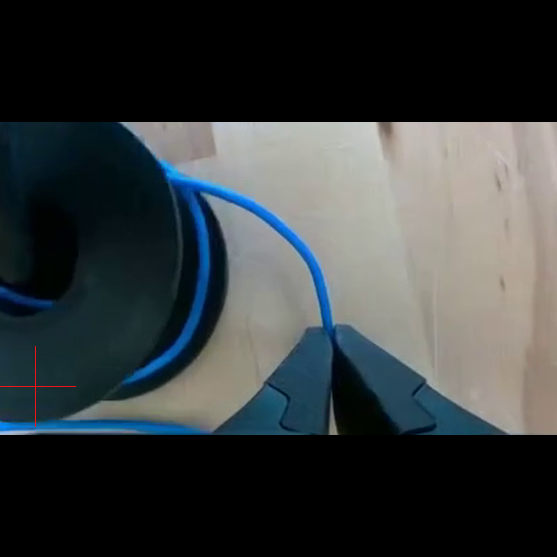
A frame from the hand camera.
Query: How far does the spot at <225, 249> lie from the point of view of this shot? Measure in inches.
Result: Looking through the camera, the spot at <225, 249> is about 4.7 inches away.
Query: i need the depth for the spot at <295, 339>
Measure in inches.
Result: Looking through the camera, the spot at <295, 339> is about 4.4 inches away.
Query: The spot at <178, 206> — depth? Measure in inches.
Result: The z-distance from the camera to the spot at <178, 206> is 3.8 inches.
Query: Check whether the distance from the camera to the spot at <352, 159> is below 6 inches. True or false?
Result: true
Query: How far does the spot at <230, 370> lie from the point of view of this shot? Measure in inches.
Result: Relative to the camera, the spot at <230, 370> sits at a depth of 4.5 inches.
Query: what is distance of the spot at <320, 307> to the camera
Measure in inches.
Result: The range from the camera to the spot at <320, 307> is 4.3 inches.
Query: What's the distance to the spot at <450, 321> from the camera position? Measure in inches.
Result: The camera sees the spot at <450, 321> at a depth of 4.2 inches.
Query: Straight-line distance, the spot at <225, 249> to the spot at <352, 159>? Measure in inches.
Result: The actual distance between the spot at <225, 249> and the spot at <352, 159> is close to 1.6 inches.
